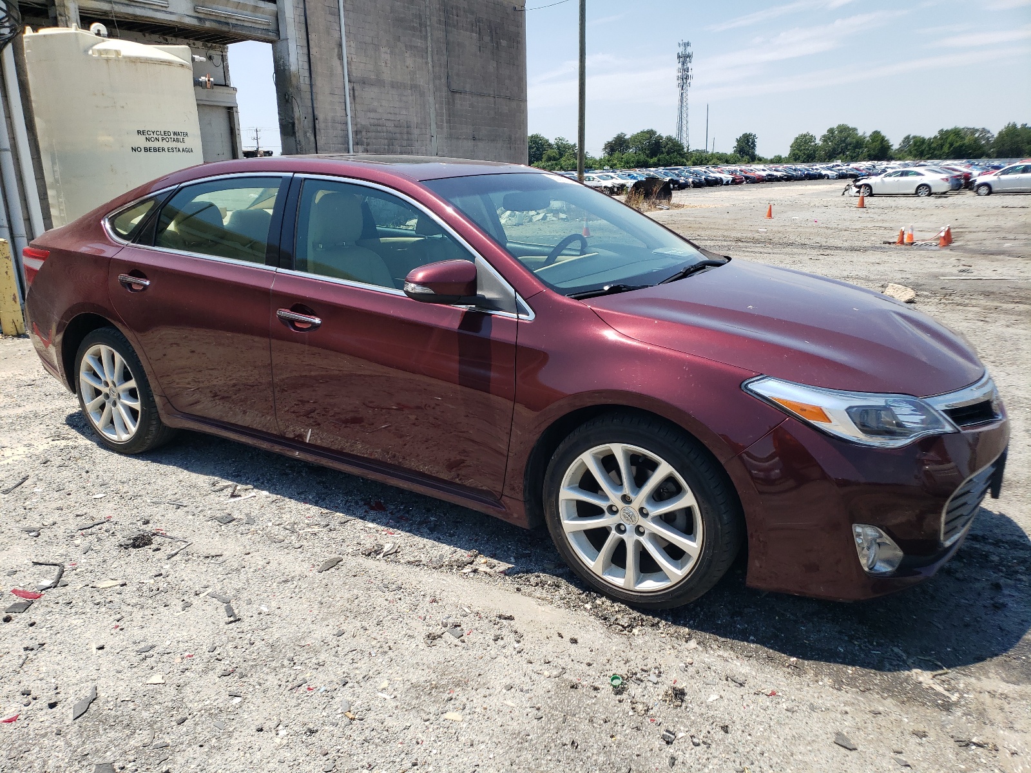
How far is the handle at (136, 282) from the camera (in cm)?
357.4
